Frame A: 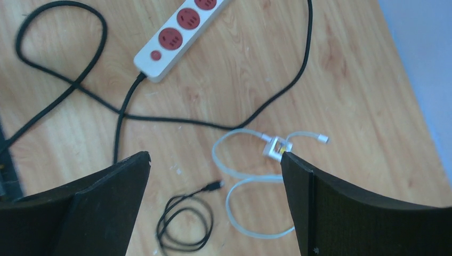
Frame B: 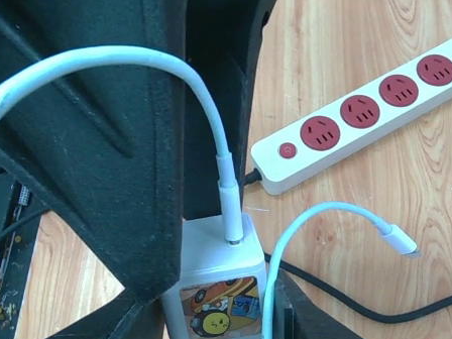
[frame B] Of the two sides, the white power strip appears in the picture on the right.
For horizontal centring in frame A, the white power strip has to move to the right.
